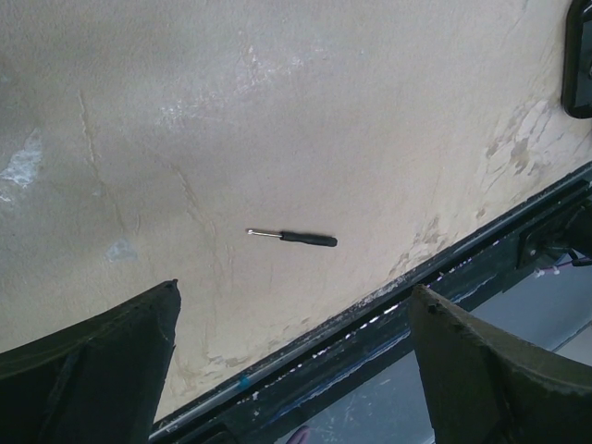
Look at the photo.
As seen in the photo, which lies farther from the camera: point [119, 228] or point [578, 264]?
(1) point [578, 264]
(2) point [119, 228]
1
Given point [276, 310] and point [577, 220], return the one farther from the camera.
(1) point [577, 220]
(2) point [276, 310]
1
What distance separates point [427, 48] from the camera?
(1) 26.8 centimeters
(2) 13.4 centimeters
(3) 53.4 centimeters
1
how far away is point [168, 278] from the camera in this shot
(1) 56.0 centimeters
(2) 27.0 centimeters
2
how far apart point [276, 310] and point [168, 278]
(1) 4.6 centimeters
(2) 10.6 centimeters
(3) 7.0 centimeters
(4) 16.0 centimeters
2
From the viewpoint of this shot, is point [217, 375] under 46 centimeters away?
(1) No
(2) Yes
2
